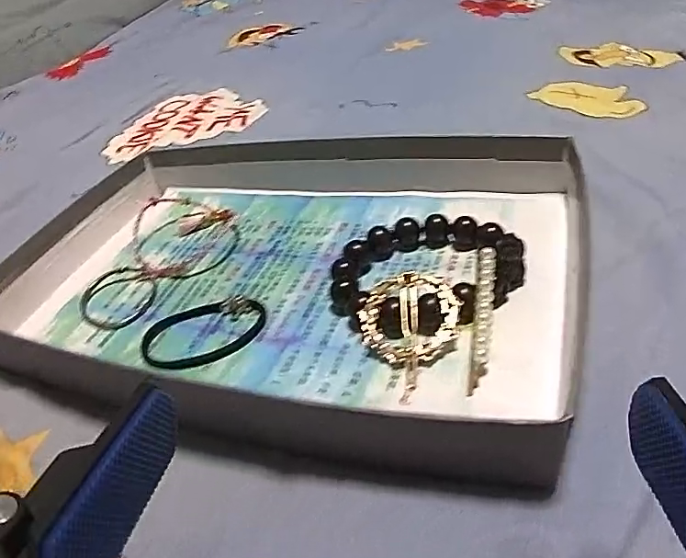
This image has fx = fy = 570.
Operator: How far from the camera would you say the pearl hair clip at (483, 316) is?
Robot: 214 mm.
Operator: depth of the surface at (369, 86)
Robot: 501 mm.
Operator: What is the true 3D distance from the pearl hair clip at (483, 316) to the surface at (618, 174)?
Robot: 160 mm.
